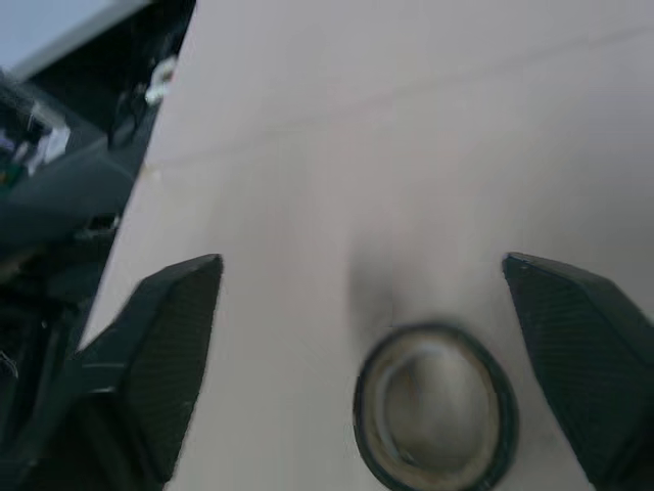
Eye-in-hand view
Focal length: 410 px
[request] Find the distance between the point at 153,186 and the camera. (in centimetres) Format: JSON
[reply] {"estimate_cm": 29}
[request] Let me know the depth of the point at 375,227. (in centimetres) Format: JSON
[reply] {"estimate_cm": 17}
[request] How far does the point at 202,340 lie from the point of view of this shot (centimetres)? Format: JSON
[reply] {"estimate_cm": 8}
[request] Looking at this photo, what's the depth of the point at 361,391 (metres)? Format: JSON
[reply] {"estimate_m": 0.12}
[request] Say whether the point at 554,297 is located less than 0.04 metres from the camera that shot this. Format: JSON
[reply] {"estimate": false}
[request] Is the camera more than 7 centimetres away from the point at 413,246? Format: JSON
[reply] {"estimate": true}
